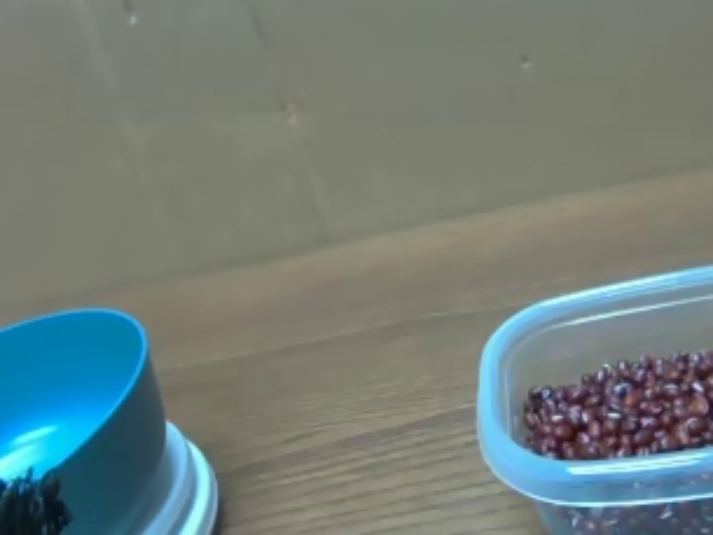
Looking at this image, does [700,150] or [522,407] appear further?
[700,150]

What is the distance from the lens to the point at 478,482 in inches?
14.13

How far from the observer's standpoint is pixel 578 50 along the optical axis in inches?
21.90

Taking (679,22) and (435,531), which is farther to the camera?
(679,22)

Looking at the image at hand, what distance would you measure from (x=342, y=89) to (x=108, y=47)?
0.630 ft

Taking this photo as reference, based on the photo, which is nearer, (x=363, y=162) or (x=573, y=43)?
(x=573, y=43)

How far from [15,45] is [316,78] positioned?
0.250 metres

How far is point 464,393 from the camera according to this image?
1.377 ft

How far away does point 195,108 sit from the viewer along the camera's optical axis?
0.629 meters

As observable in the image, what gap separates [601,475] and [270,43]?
0.453 m

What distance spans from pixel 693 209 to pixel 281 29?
0.337m

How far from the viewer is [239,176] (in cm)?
64.9

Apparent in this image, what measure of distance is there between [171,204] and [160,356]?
0.158 metres

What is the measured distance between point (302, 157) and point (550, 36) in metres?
0.221

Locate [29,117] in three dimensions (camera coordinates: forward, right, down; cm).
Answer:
(65.9, -27.5, -12.7)

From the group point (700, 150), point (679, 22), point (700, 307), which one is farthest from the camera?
point (700, 150)

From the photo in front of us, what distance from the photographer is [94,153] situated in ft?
2.176

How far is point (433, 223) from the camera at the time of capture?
0.637m

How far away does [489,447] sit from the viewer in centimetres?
27.3

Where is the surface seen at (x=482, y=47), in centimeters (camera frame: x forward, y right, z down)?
(56.8, 9.7, -16.8)

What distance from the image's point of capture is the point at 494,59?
57.0 cm

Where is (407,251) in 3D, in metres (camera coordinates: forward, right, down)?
(0.604, 0.042, -0.013)

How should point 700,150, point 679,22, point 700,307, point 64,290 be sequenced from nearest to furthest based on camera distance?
point 700,307 < point 679,22 < point 700,150 < point 64,290
